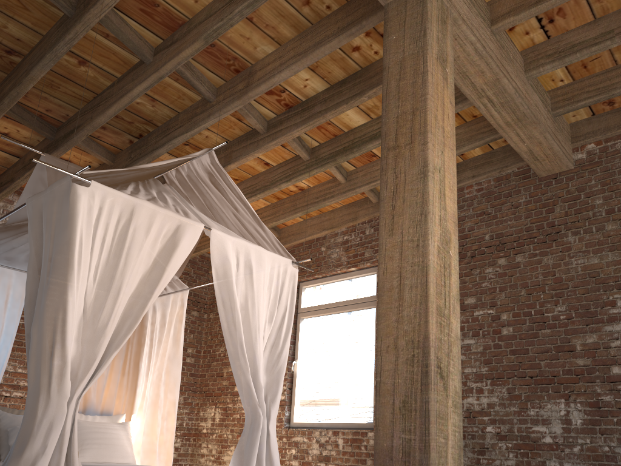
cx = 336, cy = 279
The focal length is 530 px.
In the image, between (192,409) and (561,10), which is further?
(192,409)

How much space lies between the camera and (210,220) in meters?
4.00

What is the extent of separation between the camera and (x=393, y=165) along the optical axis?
8.79 feet

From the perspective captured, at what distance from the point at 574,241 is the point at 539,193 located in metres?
0.60

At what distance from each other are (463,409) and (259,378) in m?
2.13

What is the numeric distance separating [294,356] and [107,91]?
358 centimetres

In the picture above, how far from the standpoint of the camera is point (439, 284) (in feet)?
7.99

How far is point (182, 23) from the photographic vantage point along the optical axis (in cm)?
381

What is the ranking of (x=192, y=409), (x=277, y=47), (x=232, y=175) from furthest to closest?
(x=192, y=409) → (x=232, y=175) → (x=277, y=47)

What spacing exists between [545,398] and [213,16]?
387 centimetres

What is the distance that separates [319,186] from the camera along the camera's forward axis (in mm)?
5974

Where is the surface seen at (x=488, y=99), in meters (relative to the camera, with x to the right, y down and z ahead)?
(1.07, -1.28, 3.81)

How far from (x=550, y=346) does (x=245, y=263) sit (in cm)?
267

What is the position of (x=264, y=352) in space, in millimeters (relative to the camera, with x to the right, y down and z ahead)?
(-529, 539, 3924)

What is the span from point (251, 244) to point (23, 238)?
206cm

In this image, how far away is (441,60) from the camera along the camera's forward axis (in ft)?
9.33

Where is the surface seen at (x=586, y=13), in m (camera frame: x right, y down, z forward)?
(1.70, -1.82, 3.67)

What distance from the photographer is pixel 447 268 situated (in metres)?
2.52

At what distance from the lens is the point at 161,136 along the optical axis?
16.0 ft

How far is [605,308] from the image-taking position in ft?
14.3

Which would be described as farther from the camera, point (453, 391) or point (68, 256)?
point (68, 256)

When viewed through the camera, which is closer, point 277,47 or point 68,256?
point 68,256

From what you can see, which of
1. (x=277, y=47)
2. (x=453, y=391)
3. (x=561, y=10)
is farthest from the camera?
(x=277, y=47)
